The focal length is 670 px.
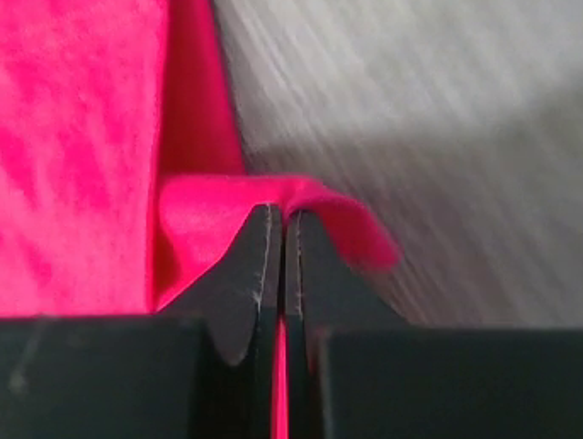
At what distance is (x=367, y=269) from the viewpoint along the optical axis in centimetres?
20.3

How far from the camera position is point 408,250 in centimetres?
19.6

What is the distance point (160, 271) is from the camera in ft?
0.673

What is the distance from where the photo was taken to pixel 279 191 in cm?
17.4

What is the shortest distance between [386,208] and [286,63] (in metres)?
0.053

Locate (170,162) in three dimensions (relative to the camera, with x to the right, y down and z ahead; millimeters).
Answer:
(-37, -18, 203)

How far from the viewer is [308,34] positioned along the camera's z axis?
195mm

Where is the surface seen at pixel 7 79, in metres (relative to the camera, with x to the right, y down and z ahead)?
(-0.094, -0.046, 0.216)

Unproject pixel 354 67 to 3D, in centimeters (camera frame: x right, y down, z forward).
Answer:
(1.8, -4.5, 19.1)

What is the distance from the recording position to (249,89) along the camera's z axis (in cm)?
20.9

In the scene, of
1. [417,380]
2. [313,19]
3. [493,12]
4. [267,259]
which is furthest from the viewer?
[313,19]

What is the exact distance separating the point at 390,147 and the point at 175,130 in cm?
6.5

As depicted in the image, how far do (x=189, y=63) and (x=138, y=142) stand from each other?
0.093ft

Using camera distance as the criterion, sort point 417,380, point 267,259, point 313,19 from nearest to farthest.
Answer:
1. point 417,380
2. point 267,259
3. point 313,19

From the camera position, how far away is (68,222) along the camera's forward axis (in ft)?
0.699

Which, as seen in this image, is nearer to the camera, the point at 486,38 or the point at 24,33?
the point at 486,38

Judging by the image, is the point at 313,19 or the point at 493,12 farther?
the point at 313,19

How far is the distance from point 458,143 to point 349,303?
0.104m

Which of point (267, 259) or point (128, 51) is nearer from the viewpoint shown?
point (267, 259)

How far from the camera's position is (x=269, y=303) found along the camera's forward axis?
0.092m

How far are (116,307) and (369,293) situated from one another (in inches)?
5.25

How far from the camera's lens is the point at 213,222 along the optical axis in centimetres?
18.7

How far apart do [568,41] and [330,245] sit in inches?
3.66
